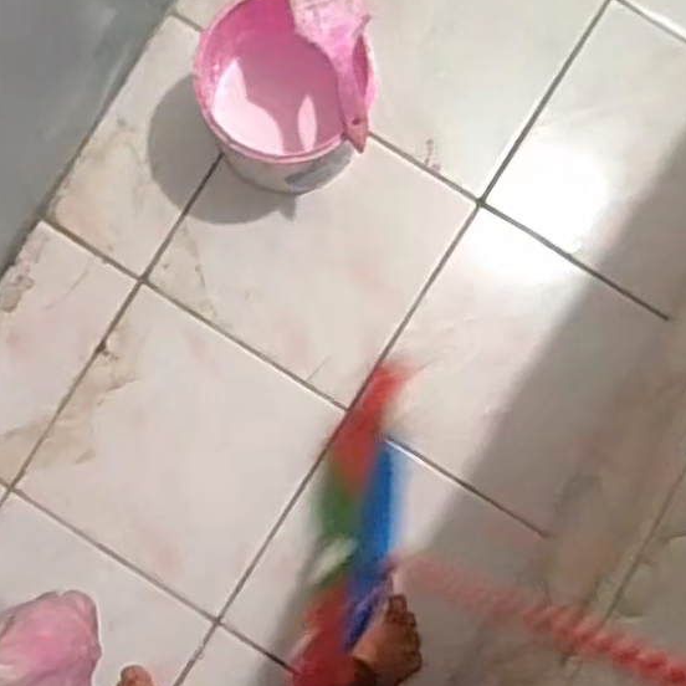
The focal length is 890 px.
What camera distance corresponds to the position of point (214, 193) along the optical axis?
103.0cm

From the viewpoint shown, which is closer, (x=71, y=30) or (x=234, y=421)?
(x=71, y=30)

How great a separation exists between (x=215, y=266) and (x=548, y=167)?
40.4cm

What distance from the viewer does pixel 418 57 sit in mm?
1036

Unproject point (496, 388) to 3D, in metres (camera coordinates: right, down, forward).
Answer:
(0.174, 0.052, 1.030)

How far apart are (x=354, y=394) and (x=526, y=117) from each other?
1.210 feet

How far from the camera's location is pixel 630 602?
2.335 feet

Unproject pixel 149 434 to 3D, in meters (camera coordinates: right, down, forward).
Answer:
(-0.225, 0.106, 1.029)

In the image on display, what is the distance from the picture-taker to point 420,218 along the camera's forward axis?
1.04 meters

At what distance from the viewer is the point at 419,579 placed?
102.7 centimetres

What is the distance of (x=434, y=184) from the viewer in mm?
1037

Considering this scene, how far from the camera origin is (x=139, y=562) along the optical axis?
1.04m

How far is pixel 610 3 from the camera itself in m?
1.03

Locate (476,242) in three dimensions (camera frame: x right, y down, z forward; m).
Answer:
(0.151, -0.114, 1.031)

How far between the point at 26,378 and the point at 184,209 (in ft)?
0.91

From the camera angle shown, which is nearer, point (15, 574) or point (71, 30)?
point (71, 30)

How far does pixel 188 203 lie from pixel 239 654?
51.7 centimetres

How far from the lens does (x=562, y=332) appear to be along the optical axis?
1.03 m

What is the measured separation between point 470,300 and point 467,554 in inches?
11.46

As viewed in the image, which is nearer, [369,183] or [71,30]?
[71,30]

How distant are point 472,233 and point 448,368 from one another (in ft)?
0.52
